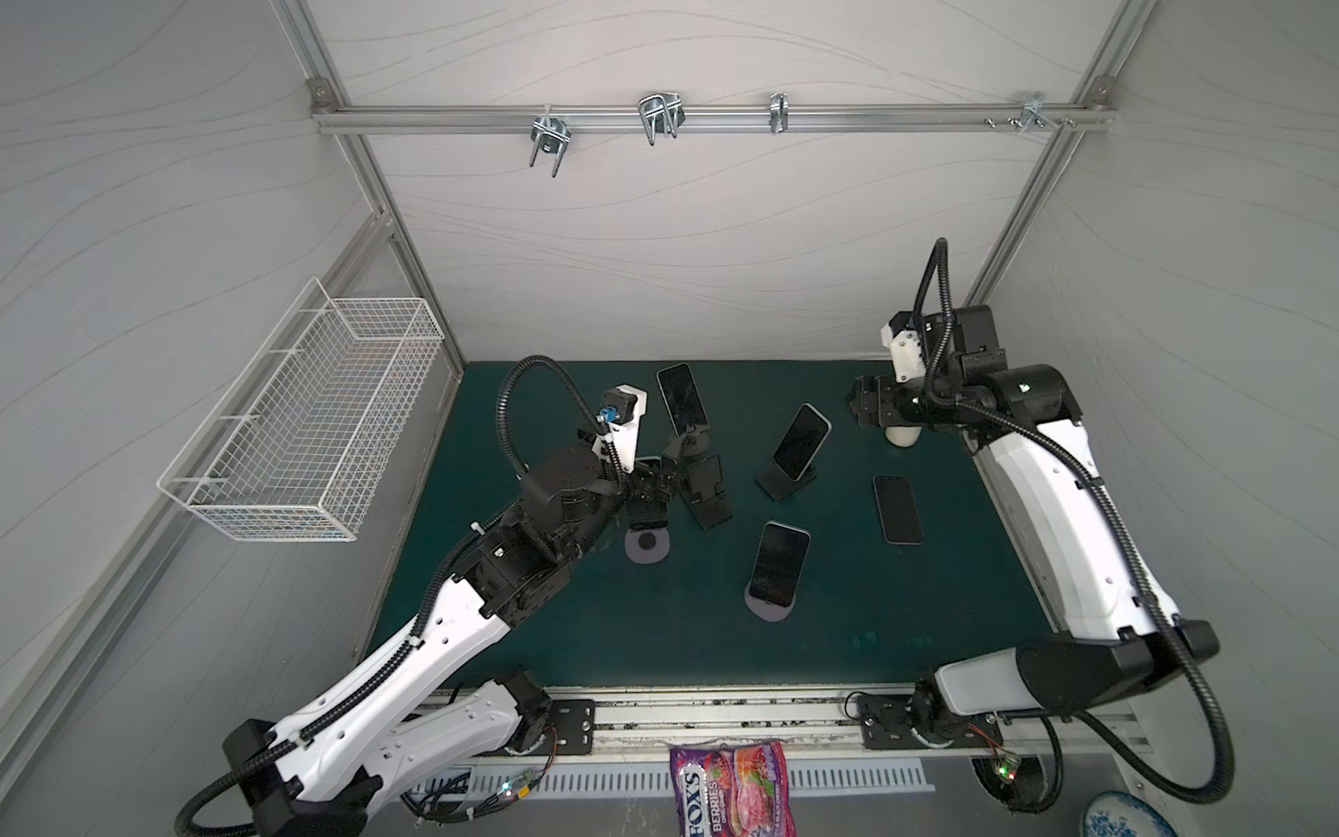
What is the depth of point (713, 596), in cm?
88.9
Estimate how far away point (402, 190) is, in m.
0.935
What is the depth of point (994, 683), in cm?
56.4
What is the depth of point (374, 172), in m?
0.893
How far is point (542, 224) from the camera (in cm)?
99.4
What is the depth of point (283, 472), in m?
0.664
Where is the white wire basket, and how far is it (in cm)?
(299, 441), 69.6 cm
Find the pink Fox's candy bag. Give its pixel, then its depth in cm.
(746, 791), 67.8 cm
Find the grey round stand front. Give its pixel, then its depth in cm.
(774, 612), 85.4 cm
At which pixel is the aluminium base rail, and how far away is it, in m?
(808, 727), 0.769 m
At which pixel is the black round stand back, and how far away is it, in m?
(692, 447), 1.092 m
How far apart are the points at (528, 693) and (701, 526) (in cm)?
40.8
